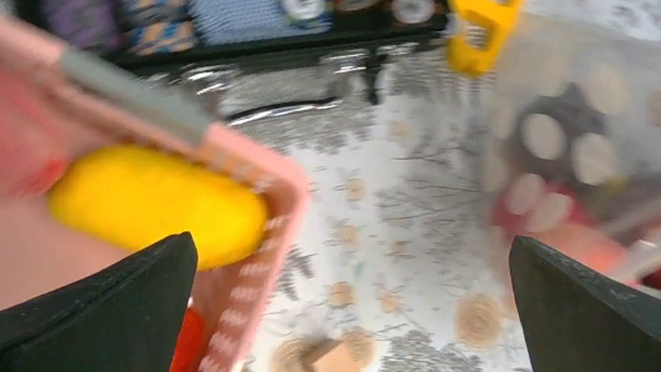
Question: Which border of the frame, left or right, lies nearest the yellow fruit at (132, 194)?
Answer: left

Question: Would a small leftward shift of the gripper, as seen by the wrist camera, take it toward or away from the yellow fruit at (132, 194)?
Answer: toward

